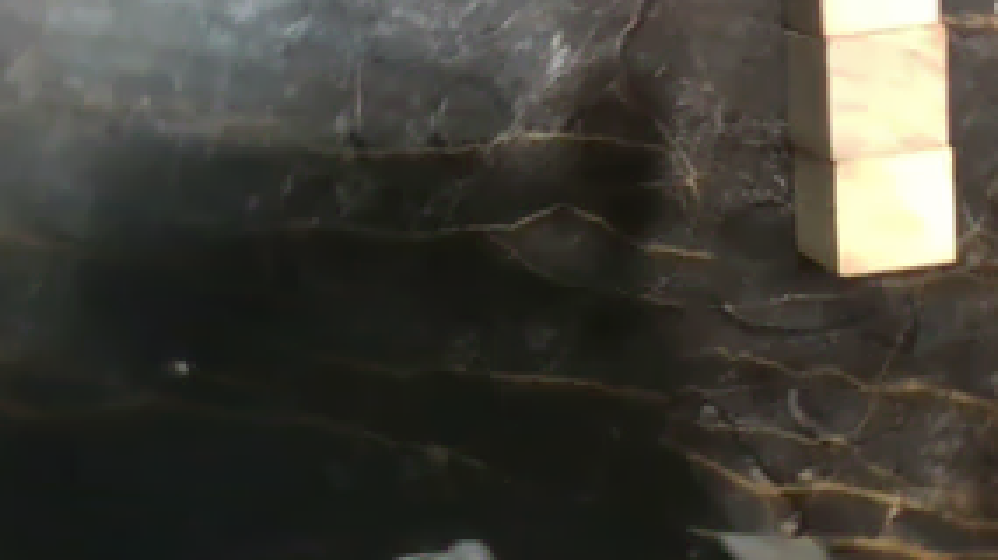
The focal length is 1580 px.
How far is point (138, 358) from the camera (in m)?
0.421
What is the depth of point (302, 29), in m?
0.407
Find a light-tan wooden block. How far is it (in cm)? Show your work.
Location: (873, 75)
Edge pixels: (865, 36), (871, 155)
Span in pixels = √((871 - 865)² + (155 - 36)²) = 119 px
True span ≈ 2.9 cm
Depth = focal length × true span / span in pixels = 1580 × 2.9 / 119 = 38.5 cm
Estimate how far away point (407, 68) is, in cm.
41.1
